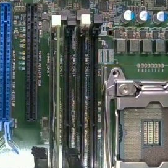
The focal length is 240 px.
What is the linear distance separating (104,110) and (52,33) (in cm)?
7.3

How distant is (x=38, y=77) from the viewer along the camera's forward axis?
19.1cm

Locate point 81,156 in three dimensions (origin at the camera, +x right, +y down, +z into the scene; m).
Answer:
(-0.002, 0.057, 0.198)

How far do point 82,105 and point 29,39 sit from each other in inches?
2.64

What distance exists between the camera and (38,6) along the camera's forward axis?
18.9cm

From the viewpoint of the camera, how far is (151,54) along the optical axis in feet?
0.678

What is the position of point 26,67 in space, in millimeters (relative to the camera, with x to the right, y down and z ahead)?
(-46, -13, 188)

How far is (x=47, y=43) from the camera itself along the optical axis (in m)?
0.191

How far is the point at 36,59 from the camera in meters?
0.189

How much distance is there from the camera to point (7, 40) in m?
0.179

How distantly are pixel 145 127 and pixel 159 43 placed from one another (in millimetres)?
67

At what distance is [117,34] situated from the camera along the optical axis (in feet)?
0.658

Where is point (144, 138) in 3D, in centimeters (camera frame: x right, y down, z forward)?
(4.7, 4.2, 20.6)

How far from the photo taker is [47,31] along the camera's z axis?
19.1 cm

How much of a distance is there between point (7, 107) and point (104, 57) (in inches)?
3.37

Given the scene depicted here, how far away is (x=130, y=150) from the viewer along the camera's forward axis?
20.4 centimetres

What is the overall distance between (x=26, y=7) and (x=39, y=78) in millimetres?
56

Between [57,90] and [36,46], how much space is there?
39 mm
